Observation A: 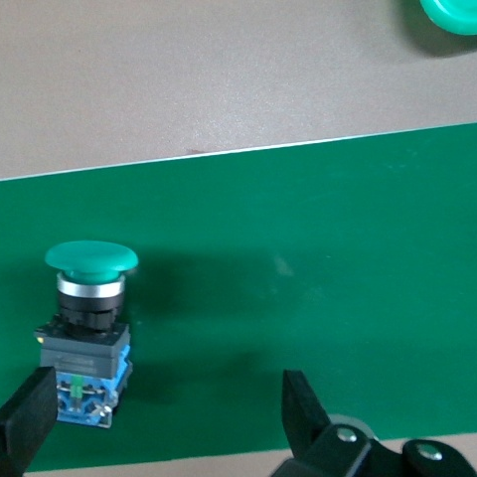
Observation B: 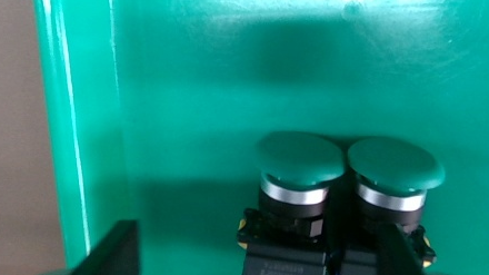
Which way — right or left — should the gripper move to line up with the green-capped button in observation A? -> left
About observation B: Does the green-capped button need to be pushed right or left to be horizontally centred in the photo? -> left
